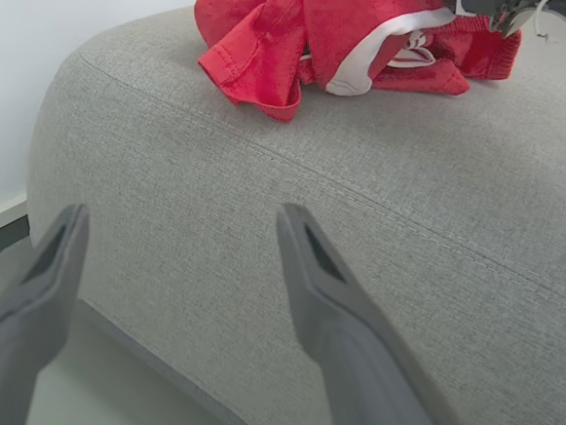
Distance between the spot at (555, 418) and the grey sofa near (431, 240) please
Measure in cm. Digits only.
11.6
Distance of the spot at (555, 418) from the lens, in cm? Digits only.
28.9
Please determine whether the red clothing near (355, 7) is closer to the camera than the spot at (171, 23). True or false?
true
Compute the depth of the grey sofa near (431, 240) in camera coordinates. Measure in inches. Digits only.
11.9
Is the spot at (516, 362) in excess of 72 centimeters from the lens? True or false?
false
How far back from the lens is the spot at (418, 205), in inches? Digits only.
12.1
